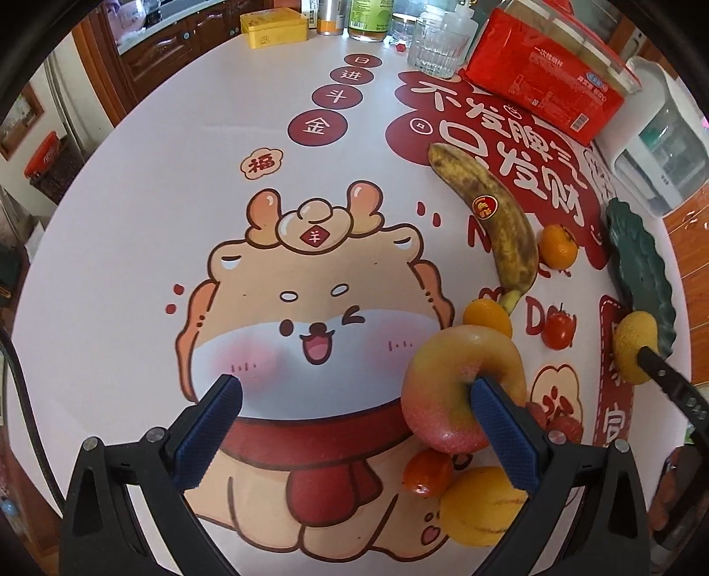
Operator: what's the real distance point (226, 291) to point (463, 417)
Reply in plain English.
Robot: They're about 153 millimeters apart.
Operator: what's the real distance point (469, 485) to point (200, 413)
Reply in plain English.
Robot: They're about 136 millimeters apart.
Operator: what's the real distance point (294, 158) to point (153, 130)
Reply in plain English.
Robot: They're about 199 millimeters apart.
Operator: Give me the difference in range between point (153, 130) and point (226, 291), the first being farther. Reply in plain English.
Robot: The gap is 43 millimeters.
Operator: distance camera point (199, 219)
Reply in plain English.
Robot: Maybe 176 millimeters.
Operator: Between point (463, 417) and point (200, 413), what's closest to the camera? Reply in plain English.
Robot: It looks like point (200, 413) is nearer.
